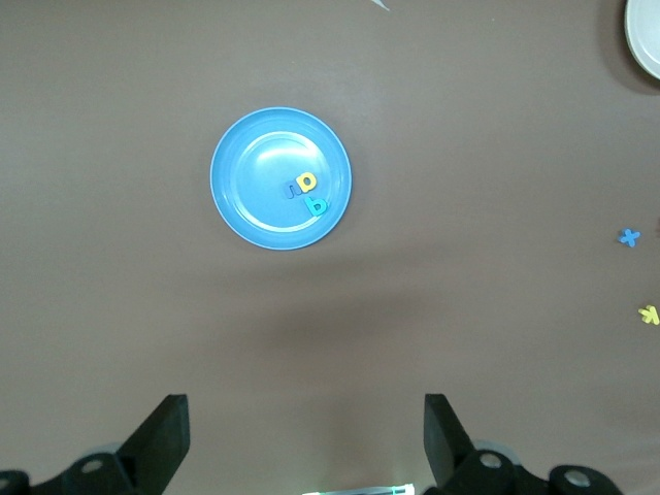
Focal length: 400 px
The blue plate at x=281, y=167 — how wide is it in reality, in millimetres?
196mm.

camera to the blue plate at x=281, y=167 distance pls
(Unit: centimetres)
57.1cm.

